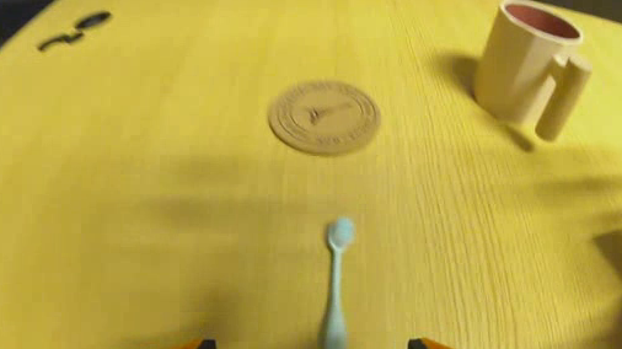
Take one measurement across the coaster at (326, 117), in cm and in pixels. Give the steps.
Actual span ≈ 9.2 cm
Edges: (267, 118), (380, 118)
Span in the image = 380 − 267 = 113 px
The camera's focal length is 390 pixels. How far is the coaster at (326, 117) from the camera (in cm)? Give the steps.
Depth = focal length × actual span ÷ span in the image = 390 × 9.2 ÷ 113 = 31.8 cm
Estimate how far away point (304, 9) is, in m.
0.44
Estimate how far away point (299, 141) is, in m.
0.30
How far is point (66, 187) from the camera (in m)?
0.26
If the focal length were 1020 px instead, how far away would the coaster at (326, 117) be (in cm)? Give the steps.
Depth = focal length × actual span ÷ span in the image = 1020 × 9.2 ÷ 113 = 83.0 cm
